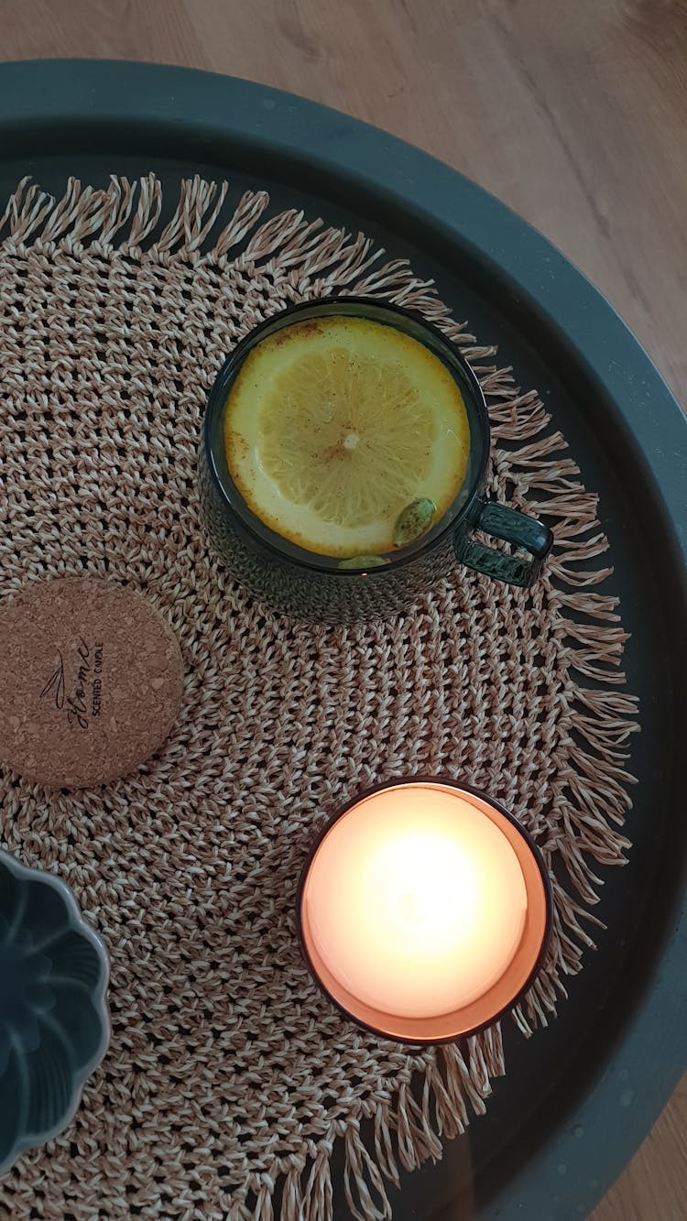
In camera coordinates, the lemon slice in drink located at 343,433 has a depth of 18.4 inches.
In camera coordinates, the mug handle located at 511,534 has a depth of 18.3 inches.
In camera coordinates, the glass mug located at 407,563 has a depth of 18.3 inches.
In camera coordinates, point 310,733 has a depth of 20.2 inches.
